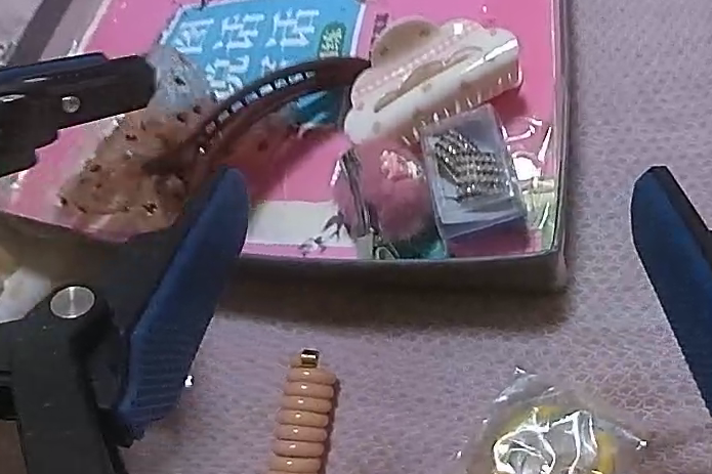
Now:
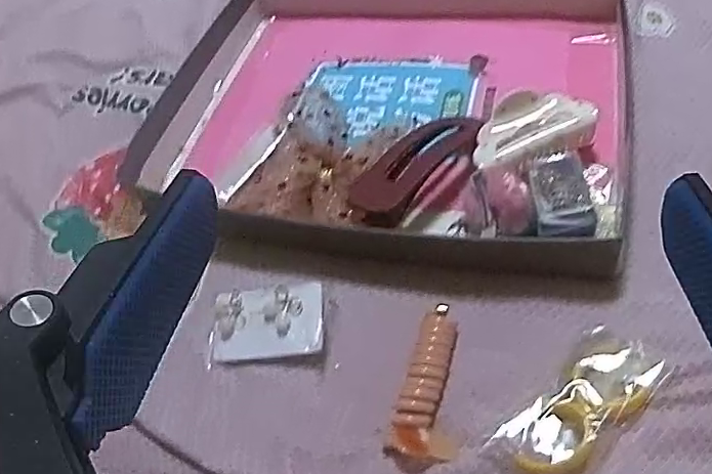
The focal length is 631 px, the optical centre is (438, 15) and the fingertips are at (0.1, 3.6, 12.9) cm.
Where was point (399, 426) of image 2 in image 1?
out of view
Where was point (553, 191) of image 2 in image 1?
[459, 172]
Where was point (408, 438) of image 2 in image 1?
out of view
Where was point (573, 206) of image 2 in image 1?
[488, 193]
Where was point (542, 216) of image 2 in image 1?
[444, 209]
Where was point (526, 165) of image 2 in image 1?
[418, 132]
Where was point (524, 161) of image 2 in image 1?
[415, 127]
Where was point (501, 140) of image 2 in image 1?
[382, 98]
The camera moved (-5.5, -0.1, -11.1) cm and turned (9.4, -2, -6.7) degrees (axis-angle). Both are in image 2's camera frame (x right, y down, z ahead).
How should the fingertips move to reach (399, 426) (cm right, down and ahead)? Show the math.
In image 1: out of view, so can't triangulate
Depth by eye ≈ 23.7 cm
Right of the camera ≈ -1.8 cm
Down from the camera ≈ 18.3 cm
From the fingertips = (right, down, depth) − fingertips = (-1.8, 18.3, 23.7) − (0.1, 3.6, 12.9) = (-1.9, 14.7, 10.8) cm
Between the fingers? no
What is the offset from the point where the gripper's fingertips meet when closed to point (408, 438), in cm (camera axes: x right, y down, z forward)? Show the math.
In image 1: out of view, so can't triangulate
Depth by eye ≈ 23.0 cm
Right of the camera ≈ -1.3 cm
Down from the camera ≈ 18.5 cm
From the fingertips = (right, down, depth) − fingertips = (-1.3, 18.5, 23.0) − (0.1, 3.6, 12.9) = (-1.4, 14.9, 10.1) cm
Between the fingers? no
